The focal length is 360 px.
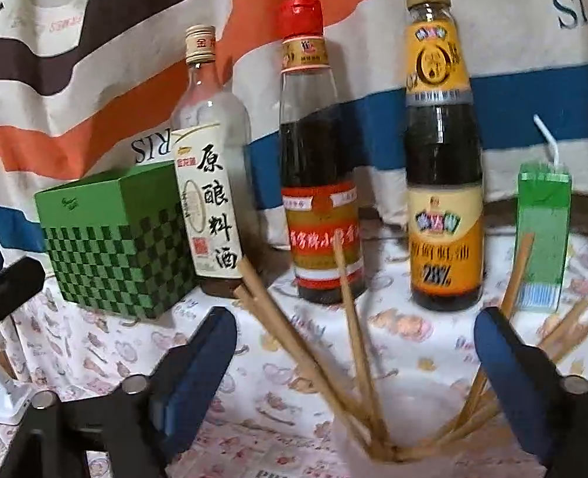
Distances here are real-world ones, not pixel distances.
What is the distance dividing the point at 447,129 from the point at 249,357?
254mm

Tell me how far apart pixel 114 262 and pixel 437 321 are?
0.942 feet

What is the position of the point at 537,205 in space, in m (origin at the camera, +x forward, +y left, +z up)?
(0.206, -0.167, 0.021)

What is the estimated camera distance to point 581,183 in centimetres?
22.8

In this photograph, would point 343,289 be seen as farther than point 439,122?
Yes

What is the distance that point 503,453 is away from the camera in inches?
9.81

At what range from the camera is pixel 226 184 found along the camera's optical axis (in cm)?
30.3

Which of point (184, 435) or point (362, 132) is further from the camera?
point (362, 132)

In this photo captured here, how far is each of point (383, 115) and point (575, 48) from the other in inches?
6.95

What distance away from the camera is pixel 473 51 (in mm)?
226

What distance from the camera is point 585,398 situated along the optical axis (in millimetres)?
54

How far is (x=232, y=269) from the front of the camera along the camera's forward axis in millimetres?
328

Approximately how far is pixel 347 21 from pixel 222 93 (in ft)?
0.415

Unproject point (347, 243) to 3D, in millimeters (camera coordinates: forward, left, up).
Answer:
(290, -43, -4)

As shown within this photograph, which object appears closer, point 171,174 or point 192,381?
point 192,381

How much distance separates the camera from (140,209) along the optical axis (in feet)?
0.985

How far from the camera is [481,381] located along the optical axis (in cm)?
18.5

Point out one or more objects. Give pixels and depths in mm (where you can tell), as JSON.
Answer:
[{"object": "red-capped bottle", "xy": [315, 170], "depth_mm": 274}, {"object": "green drink carton", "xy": [544, 234], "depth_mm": 208}, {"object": "chopsticks", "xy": [351, 316], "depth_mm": 244}, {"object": "yellow-labelled sauce bottle", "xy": [440, 170], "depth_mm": 225}, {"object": "clear cup", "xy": [396, 469]}]
